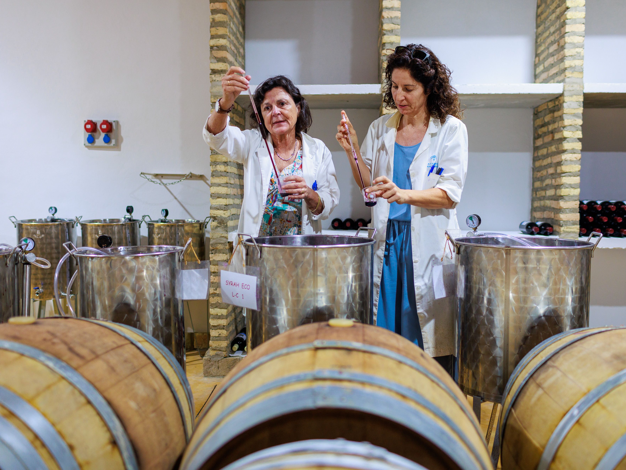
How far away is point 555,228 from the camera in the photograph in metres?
3.04

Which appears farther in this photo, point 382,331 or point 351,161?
point 351,161

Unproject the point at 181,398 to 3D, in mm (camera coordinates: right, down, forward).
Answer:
(-285, 354, 921)

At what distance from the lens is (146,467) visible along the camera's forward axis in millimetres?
763

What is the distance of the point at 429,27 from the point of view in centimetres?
349

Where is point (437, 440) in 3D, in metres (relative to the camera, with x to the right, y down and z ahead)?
(0.18, 0.30, 0.61)

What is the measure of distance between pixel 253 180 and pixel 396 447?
1.76 meters

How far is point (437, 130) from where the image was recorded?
1950 mm

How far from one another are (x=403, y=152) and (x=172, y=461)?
1.59 metres

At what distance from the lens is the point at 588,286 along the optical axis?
1236mm

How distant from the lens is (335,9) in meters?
3.53

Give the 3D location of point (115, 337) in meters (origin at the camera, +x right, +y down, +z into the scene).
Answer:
(-0.42, 0.22, 0.90)

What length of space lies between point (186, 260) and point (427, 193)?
1679mm

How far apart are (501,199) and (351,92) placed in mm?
1564

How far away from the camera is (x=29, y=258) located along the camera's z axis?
1.46 meters

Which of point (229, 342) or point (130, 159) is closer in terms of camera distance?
point (229, 342)

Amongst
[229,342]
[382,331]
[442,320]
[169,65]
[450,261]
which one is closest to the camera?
[382,331]

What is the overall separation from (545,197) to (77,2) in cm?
416

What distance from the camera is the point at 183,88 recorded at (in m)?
3.63

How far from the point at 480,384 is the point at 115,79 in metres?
3.71

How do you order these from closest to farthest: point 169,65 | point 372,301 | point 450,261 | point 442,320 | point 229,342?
point 372,301
point 450,261
point 442,320
point 229,342
point 169,65

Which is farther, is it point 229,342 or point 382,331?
point 229,342

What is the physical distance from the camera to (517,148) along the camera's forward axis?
3.48 m
